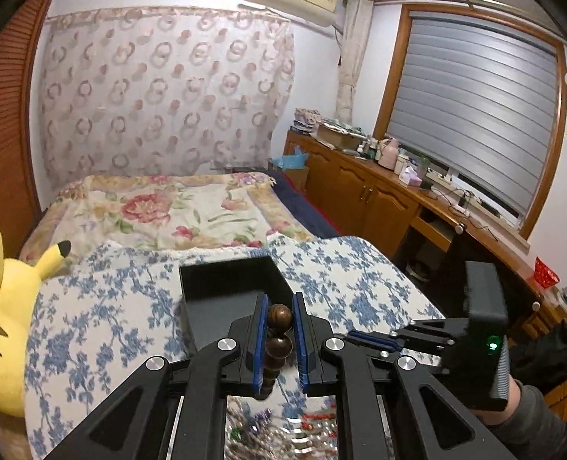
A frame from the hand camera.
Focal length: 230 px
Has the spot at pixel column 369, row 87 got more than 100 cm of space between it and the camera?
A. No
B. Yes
B
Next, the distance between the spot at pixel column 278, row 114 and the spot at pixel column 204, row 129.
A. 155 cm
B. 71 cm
B
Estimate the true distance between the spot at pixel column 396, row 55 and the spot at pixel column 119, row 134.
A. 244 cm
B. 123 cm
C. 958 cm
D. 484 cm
A
